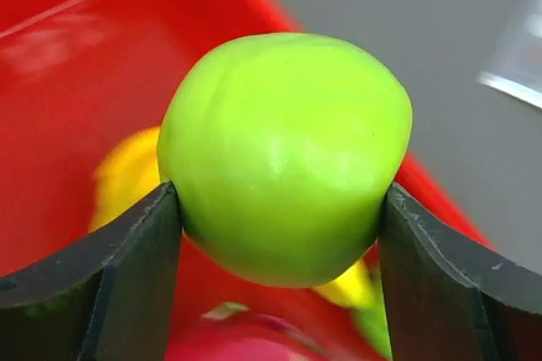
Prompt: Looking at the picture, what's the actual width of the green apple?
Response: 6.5 centimetres.

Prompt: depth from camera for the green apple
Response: 12.0 centimetres.

